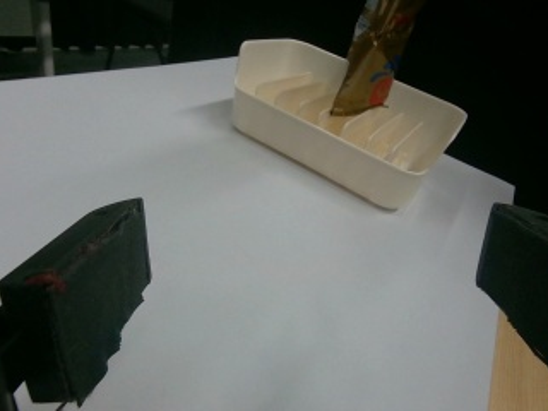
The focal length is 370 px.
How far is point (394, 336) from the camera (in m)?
0.24
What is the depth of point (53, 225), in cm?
24.1
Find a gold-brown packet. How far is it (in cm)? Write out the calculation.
Position in the image: (384, 28)
Edge pixels: (351, 47), (396, 64)
Span in pixels = √((396 - 351)² + (64 - 47)²) = 48 px
True span ≈ 5.1 cm
Distance = focal length · true span / span in pixels = 370 · 5.1 / 48 = 39.3 cm
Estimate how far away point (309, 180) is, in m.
0.38
